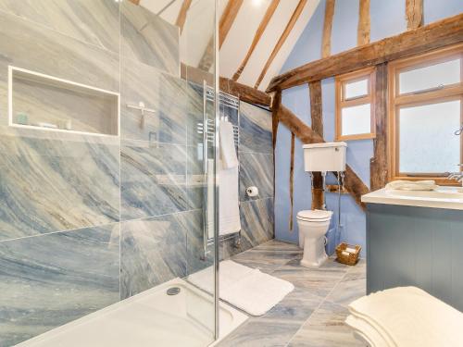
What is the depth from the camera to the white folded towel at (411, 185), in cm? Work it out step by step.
Edge pixels: (385, 185), (436, 185)
Physical size across the view ≈ 36.5 cm
Size in pixels = 436 - 385 = 51 px
Focal length ≈ 230 px
Distance from the camera = focal length * physical size / size in pixels = 230 * 36.5 / 51 = 164.6 cm
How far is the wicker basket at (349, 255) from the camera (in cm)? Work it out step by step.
Edge pixels: (335, 250), (361, 250)
Physical size across the view ≈ 27.0 cm
Size in pixels = 361 - 335 = 26 px
Distance from the camera = focal length * physical size / size in pixels = 230 * 27.0 / 26 = 238.8 cm
